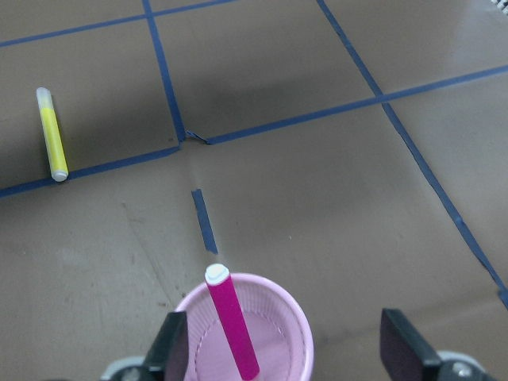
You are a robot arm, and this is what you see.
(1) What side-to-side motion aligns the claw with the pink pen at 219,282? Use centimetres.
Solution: Left by 3.3 cm.
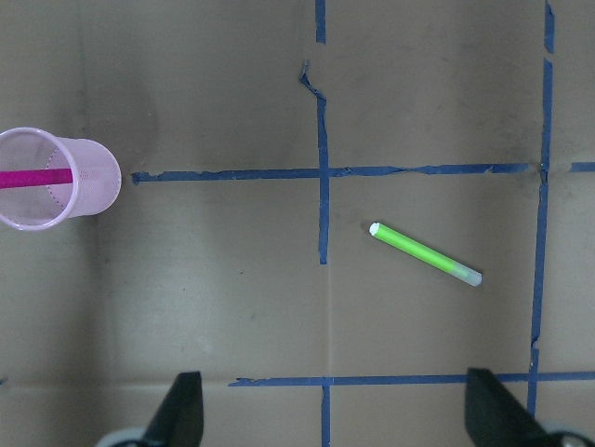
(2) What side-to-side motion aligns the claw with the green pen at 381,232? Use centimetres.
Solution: Right by 7.5 cm.
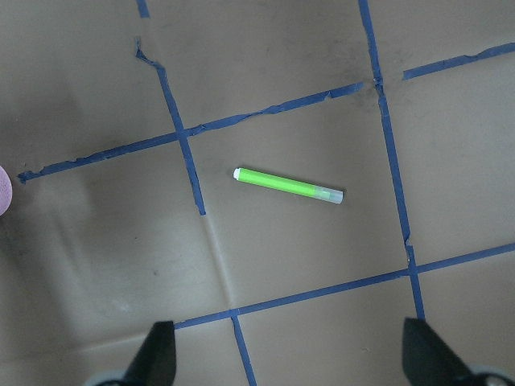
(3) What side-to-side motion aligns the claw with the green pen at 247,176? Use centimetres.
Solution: Left by 2.7 cm.
